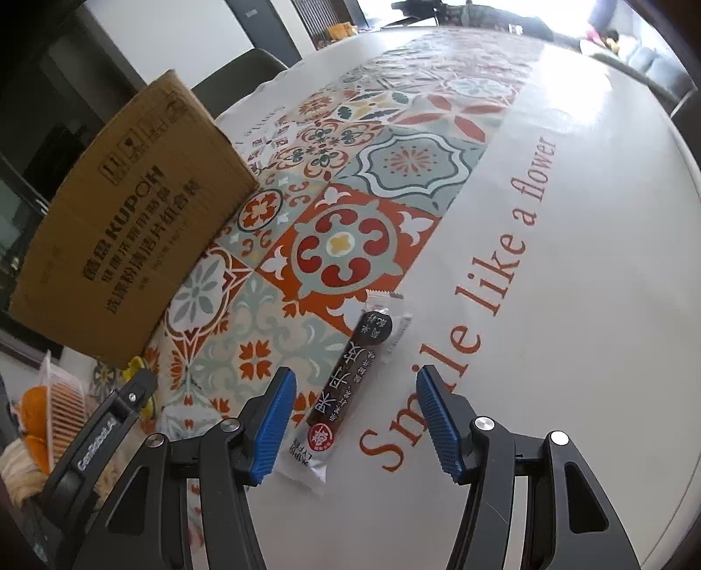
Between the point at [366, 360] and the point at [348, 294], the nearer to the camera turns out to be the point at [366, 360].
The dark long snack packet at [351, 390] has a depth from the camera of 117 mm.
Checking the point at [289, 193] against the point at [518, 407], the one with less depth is the point at [518, 407].
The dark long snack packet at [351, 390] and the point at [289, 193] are 173 mm apart.
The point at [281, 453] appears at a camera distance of 127 mm.
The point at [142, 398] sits 124 mm from the camera.
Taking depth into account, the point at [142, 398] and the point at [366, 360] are 145 mm apart.
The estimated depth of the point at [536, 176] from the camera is 148 mm.
